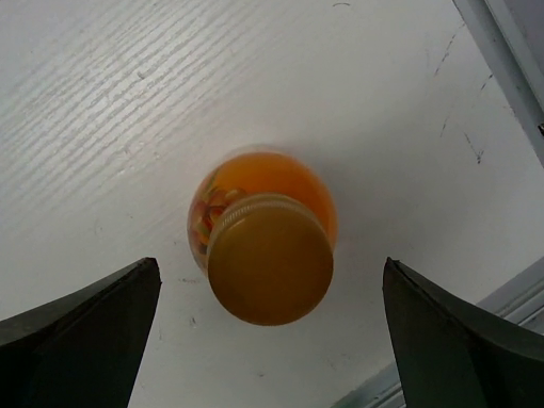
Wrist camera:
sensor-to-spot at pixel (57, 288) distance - 0.240 m
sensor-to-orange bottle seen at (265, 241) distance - 0.139 m
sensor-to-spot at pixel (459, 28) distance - 0.230 m
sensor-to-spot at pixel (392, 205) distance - 0.246 m
